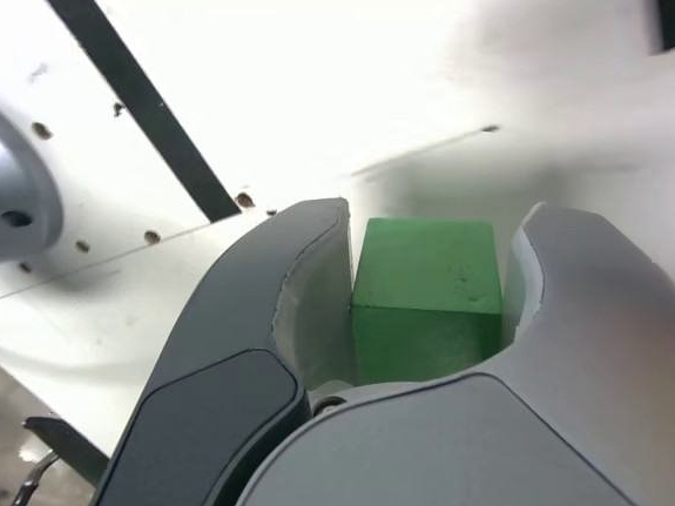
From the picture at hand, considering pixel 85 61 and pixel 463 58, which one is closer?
pixel 463 58

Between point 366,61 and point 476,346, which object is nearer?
point 476,346

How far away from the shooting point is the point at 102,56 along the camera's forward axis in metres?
0.18

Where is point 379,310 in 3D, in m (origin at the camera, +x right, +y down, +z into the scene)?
(0.010, 0.014, 0.110)

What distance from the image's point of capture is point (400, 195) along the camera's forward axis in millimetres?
188

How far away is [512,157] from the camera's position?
0.546 ft

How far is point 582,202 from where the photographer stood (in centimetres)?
16.9

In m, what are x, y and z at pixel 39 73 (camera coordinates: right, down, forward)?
(-0.129, -0.078, 0.198)

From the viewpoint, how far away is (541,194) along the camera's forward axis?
0.17 m

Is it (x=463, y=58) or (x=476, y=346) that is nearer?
(x=476, y=346)

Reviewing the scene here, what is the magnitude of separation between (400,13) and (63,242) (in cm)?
22.3

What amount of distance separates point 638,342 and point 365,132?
130mm

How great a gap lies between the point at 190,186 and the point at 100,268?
9.8cm

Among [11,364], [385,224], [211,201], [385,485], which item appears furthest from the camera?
[11,364]

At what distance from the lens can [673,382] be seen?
0.195ft

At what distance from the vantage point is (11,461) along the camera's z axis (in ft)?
8.31

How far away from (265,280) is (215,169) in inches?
5.09

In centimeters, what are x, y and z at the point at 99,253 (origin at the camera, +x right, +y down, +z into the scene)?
(-13.4, 0.0, 26.0)

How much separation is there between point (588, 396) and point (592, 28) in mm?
126

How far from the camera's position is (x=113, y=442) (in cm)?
41.6

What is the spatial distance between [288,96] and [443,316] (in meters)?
0.11

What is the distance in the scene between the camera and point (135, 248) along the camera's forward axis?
0.820 ft

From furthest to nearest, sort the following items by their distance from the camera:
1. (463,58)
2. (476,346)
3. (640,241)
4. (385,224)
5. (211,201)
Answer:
(211,201) > (640,241) > (463,58) > (385,224) > (476,346)
